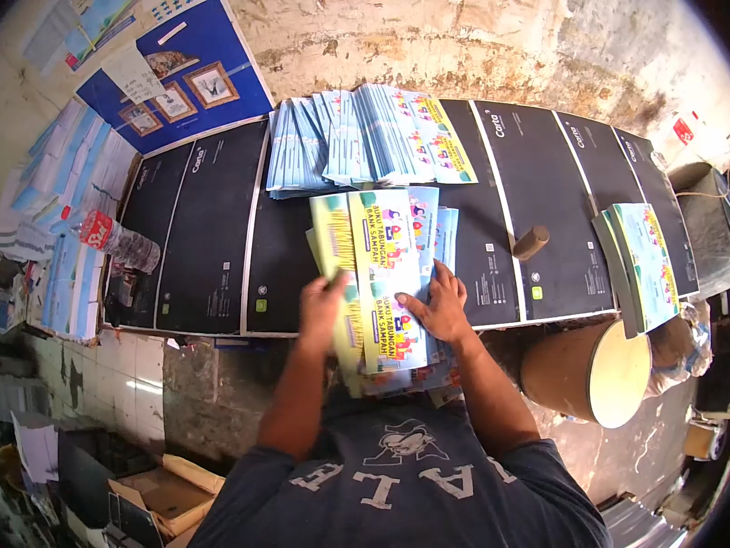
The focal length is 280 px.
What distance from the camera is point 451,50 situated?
0.50 metres

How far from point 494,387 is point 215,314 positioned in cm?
56.1

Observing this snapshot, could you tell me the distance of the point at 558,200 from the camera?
0.55 metres

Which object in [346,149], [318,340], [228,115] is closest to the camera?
[318,340]

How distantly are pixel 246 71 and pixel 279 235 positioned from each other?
0.46 meters

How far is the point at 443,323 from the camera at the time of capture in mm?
423

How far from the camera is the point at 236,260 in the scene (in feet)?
1.89

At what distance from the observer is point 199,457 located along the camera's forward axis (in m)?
1.19

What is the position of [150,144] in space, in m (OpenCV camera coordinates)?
(-0.752, -0.467, 0.702)

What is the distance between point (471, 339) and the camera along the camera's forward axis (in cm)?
40.6

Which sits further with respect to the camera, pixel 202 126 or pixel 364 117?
pixel 202 126

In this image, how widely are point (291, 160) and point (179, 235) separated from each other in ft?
1.17

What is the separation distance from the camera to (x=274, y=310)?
0.54m

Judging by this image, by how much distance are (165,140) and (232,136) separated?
0.31 m

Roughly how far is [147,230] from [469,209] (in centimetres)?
85.5

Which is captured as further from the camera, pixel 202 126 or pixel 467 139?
pixel 202 126

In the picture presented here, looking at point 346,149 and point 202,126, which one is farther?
point 202,126

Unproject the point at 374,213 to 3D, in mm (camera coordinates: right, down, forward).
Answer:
(16, -102, 466)

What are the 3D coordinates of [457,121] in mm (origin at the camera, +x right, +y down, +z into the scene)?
(243, -392, 623)

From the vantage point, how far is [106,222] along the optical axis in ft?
1.39

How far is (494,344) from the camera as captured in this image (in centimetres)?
119.3

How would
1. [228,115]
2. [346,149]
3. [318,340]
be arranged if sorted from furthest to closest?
1. [228,115]
2. [346,149]
3. [318,340]

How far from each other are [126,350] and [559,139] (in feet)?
7.88
